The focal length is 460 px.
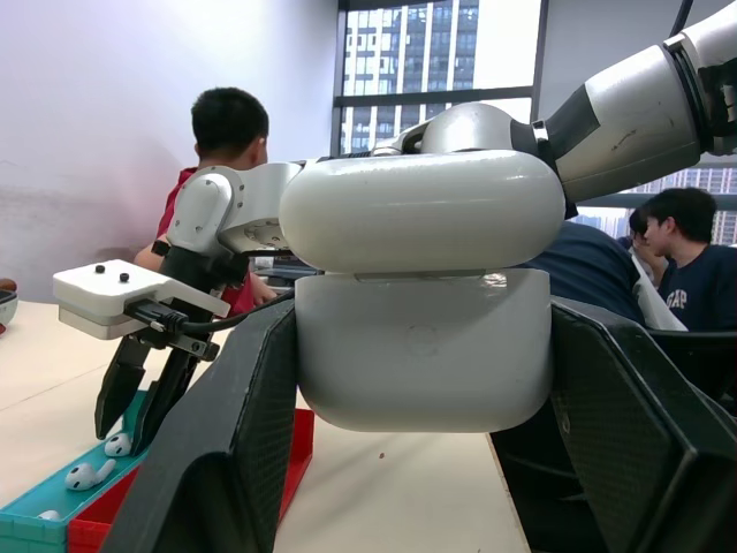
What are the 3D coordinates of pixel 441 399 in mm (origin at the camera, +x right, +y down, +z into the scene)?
(14, 22, 83)

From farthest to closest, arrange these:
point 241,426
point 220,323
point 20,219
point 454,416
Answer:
point 20,219 → point 220,323 → point 454,416 → point 241,426

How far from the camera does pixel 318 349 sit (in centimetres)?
8.9

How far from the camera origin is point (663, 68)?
0.783 ft

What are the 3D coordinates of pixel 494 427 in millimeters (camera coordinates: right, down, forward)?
(24, 28, 84)

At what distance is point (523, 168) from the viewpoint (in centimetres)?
7.7

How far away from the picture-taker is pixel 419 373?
0.084 m

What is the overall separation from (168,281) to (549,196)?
0.255 m

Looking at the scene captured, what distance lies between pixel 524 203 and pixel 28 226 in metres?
1.057

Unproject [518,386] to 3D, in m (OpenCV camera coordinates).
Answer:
(0.028, 0.019, 0.081)

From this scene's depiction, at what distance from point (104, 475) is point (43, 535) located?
0.080 m

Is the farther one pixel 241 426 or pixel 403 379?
pixel 403 379

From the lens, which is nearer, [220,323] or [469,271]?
[469,271]

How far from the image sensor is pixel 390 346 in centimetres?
8.6

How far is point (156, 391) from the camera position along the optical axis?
1.025 ft

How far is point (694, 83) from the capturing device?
23.3 centimetres

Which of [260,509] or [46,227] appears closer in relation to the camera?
[260,509]

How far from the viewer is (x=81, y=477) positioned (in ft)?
0.895

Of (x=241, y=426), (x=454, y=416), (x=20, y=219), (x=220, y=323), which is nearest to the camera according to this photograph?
(x=241, y=426)

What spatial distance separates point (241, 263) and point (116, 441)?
154 mm

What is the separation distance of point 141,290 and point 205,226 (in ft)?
0.261

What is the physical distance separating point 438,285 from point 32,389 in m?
0.483

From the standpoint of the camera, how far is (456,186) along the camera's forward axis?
7.6cm
